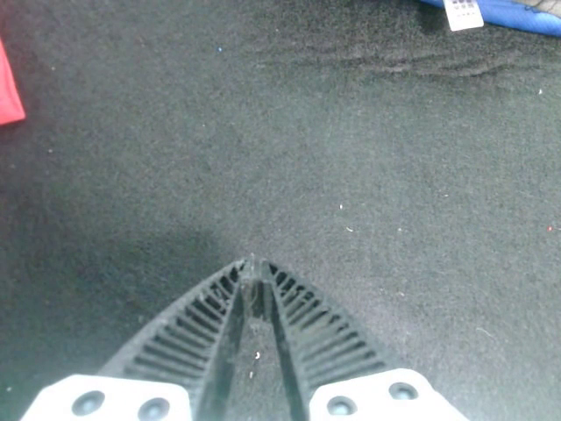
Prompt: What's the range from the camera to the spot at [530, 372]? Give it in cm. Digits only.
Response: 16.4

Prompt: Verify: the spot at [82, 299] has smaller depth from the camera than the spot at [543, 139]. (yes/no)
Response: yes

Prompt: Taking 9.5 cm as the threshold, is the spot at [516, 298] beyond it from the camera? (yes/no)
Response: yes

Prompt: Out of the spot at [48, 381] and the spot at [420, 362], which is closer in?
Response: spot at [48, 381]

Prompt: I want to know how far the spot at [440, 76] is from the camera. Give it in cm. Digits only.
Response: 19.0

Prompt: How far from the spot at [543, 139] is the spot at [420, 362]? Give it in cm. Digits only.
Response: 12.2

